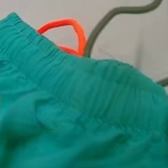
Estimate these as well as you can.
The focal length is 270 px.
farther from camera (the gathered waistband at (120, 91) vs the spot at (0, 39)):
spot at (0, 39)
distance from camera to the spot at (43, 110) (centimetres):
11
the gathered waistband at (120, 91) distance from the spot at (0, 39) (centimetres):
8
